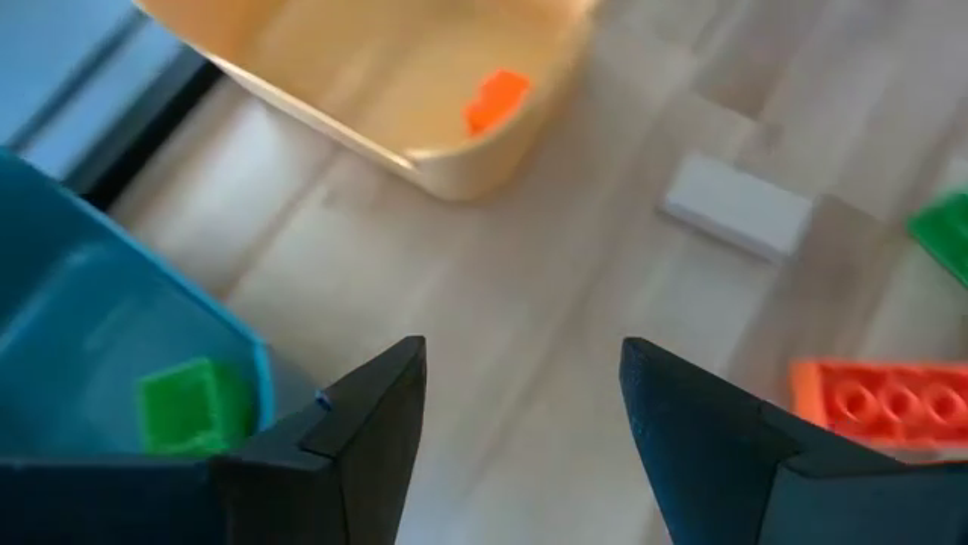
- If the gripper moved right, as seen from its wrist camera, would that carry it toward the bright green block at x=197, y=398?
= no
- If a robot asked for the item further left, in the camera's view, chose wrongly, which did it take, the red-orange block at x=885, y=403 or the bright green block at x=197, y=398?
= the red-orange block
